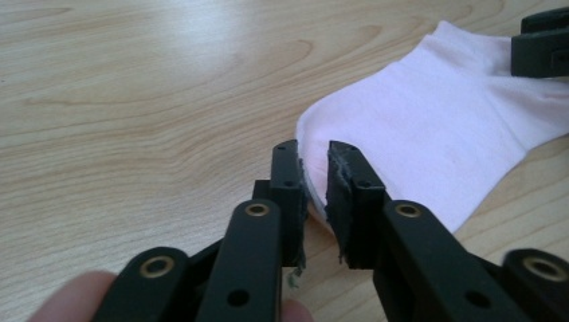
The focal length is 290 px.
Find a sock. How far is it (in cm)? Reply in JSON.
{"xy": [444, 120], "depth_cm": 15.0}
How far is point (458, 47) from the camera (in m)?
0.17
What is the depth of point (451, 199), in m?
0.12
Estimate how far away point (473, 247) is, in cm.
11.9
